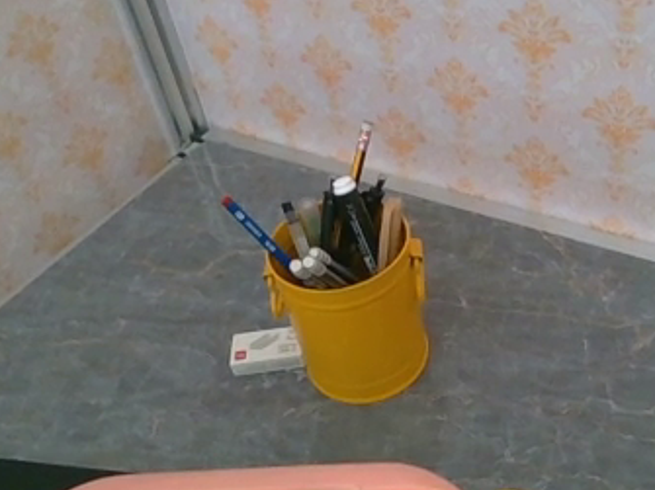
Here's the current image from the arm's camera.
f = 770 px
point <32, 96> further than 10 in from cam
Yes.
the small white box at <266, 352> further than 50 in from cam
No.
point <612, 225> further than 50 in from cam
No.
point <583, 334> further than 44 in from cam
No.
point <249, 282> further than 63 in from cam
No.
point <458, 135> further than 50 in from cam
No.
